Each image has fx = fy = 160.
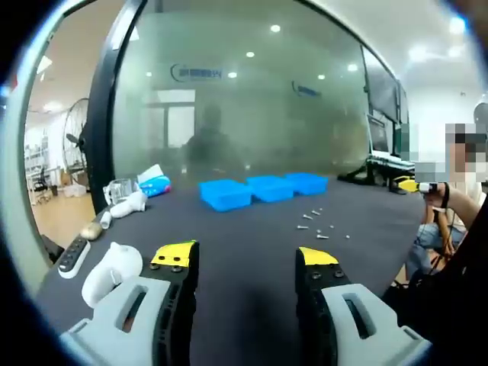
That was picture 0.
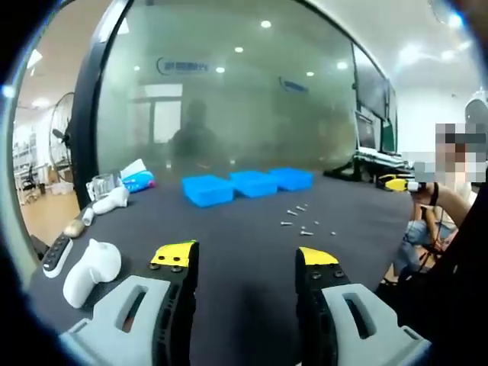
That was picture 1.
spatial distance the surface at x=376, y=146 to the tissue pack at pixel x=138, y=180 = 1563 mm
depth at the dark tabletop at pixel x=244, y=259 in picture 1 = 241 mm
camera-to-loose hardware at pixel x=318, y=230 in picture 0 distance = 336 mm
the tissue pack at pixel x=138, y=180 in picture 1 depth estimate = 501 mm
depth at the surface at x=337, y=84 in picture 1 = 971 mm
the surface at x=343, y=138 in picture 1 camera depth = 1100 mm
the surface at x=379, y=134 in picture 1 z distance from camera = 1015 mm
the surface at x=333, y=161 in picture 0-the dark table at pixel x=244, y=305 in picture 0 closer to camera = the dark table at pixel x=244, y=305 in picture 0
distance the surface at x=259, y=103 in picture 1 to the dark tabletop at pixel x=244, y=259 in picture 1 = 728 mm
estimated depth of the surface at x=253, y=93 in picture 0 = 716 mm
